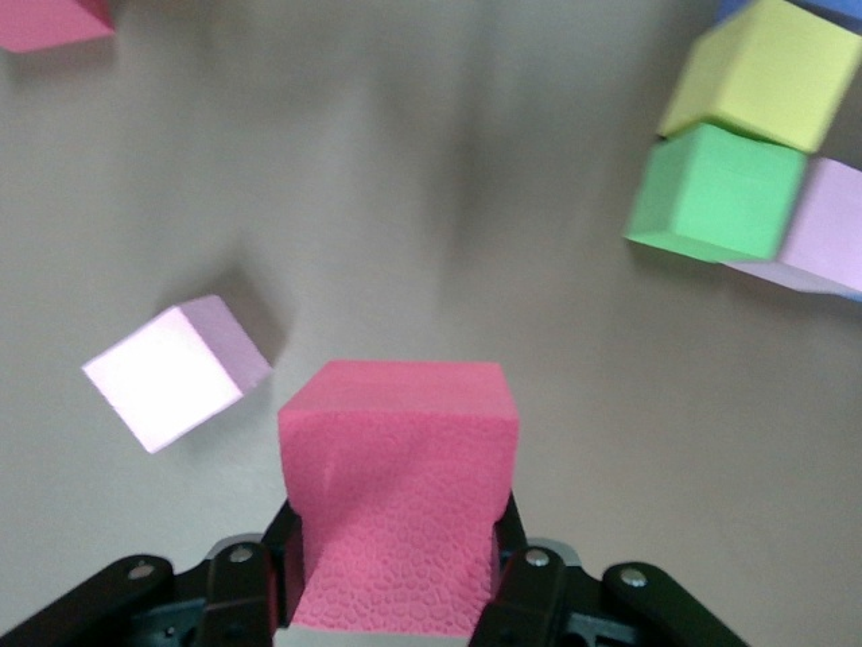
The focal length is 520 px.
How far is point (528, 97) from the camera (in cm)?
32.4
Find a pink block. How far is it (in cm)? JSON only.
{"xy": [399, 448], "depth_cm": 12.9}
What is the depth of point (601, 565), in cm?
37.3
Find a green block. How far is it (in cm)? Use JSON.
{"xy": [719, 189], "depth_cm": 27.9}
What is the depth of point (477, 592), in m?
0.135
